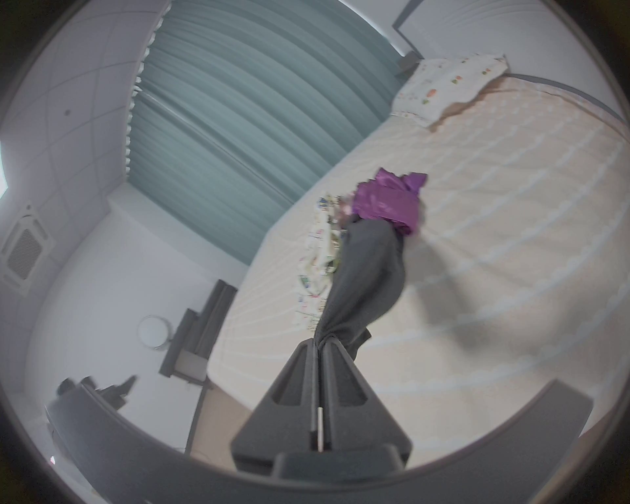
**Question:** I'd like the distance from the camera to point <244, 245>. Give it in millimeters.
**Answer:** 2567 millimeters.

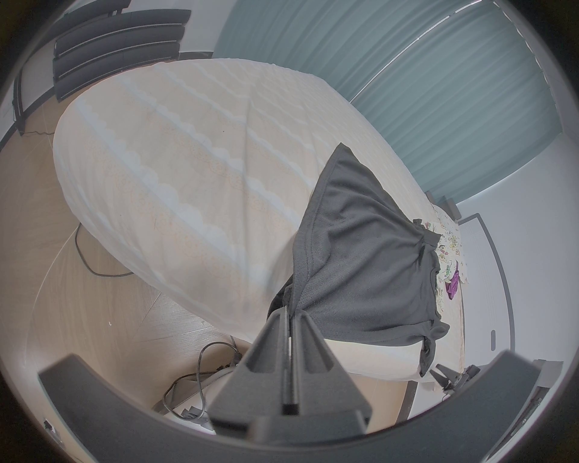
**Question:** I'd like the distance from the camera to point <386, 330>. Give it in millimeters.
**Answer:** 185 millimeters.

